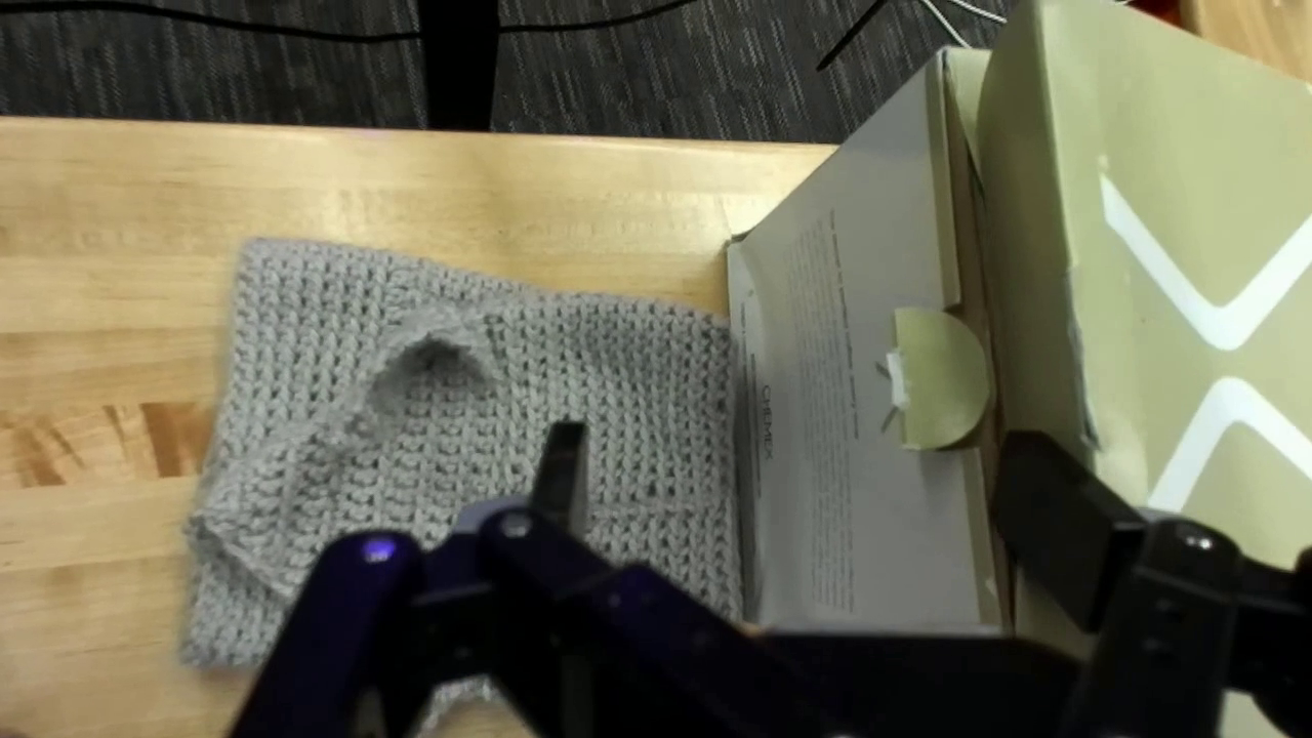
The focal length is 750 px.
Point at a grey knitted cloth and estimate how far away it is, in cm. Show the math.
Location: (492, 410)
Edge pixels: (208, 454), (733, 454)
Size in pixels = 733 - 208 = 525 px
Physical size ≈ 18.2 cm
Distance from the camera = focal length · physical size / size in pixels = 750 · 18.2 / 525 = 26.0 cm
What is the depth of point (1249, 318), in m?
0.170
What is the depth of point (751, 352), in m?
0.278
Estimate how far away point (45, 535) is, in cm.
25.2
